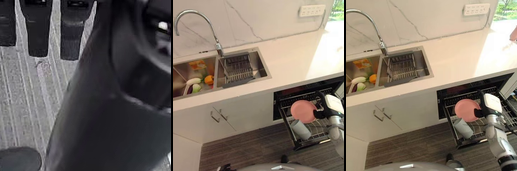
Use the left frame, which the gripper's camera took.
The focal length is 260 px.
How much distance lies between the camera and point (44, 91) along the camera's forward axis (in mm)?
674

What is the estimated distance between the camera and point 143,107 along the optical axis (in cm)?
6.1

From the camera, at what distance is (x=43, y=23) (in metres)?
0.14

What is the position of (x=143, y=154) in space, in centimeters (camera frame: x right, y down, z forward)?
(1.5, 1.8, 7.2)

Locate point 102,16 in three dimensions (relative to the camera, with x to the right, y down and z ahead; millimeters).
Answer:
(4, -18, 67)

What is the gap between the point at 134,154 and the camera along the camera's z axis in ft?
0.24

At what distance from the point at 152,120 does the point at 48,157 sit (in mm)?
47

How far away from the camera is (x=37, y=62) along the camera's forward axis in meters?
0.68

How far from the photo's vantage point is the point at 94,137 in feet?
0.23

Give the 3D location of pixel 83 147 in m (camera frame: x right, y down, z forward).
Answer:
(-0.001, 0.017, 0.076)

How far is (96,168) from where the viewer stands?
7.9 centimetres

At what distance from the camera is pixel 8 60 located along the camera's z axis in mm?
659

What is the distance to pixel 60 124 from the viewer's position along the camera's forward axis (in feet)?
0.27

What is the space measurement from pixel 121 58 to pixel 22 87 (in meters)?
0.62

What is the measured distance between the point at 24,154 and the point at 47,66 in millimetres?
221
